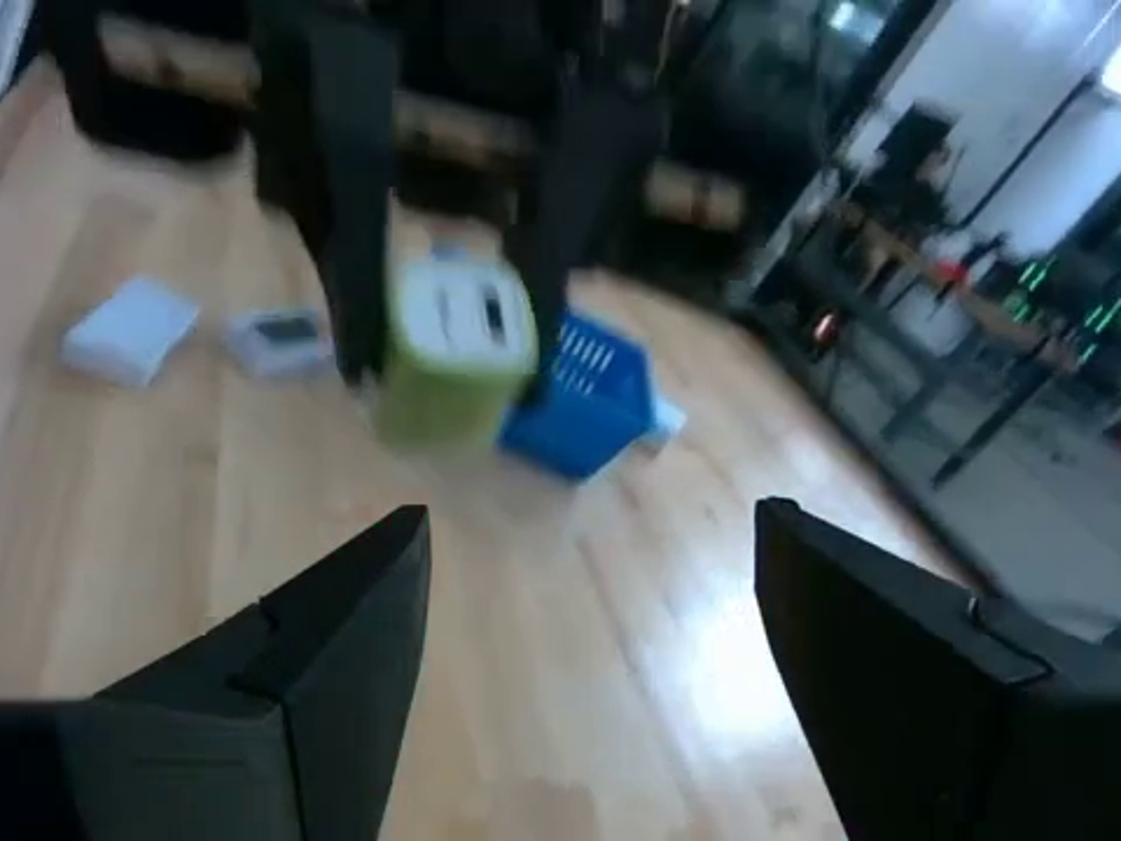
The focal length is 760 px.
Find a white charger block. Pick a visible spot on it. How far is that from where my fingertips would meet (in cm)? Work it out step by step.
Where the fingertips would meet: at (612, 543), depth ≈ 10.9 cm
White charger block: at (134, 328), depth ≈ 33.1 cm
Ahead = object depth - fingertip depth = 33.1 - 10.9 = 22.2 cm
Right of the fingertips ≈ -18.7 cm
Down from the fingertips ≈ -5.6 cm
Total distance = √(ahead² + right² + down²) = √(22.2² + (-18.7)² + (-5.6)²) = 29.6 cm
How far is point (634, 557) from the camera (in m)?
0.415
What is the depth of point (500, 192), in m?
0.208
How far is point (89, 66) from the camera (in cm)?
17.1
